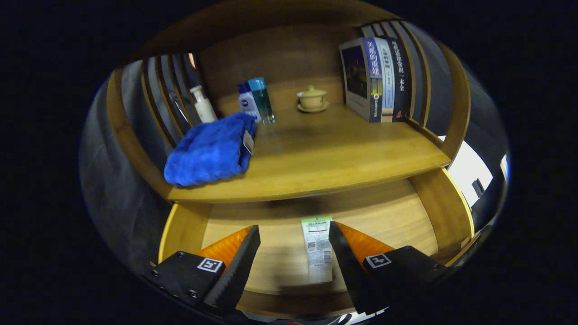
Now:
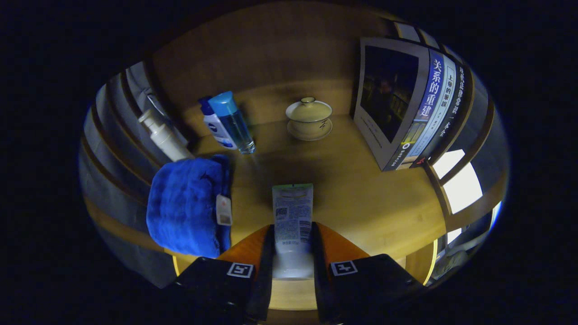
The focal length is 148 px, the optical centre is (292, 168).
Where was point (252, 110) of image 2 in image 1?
[273, 100]
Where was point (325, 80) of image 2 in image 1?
[319, 77]
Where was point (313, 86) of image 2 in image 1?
[315, 82]
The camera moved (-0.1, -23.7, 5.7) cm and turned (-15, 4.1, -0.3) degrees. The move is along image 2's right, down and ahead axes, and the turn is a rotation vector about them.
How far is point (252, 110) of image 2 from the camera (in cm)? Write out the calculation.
Match in image 1: (273, 100)
Lens distortion: too large to triangulate
Depth ≈ 31.5 cm
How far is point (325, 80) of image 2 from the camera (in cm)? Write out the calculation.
Match in image 1: (319, 77)
Lens distortion: too large to triangulate
Depth ≈ 25.1 cm
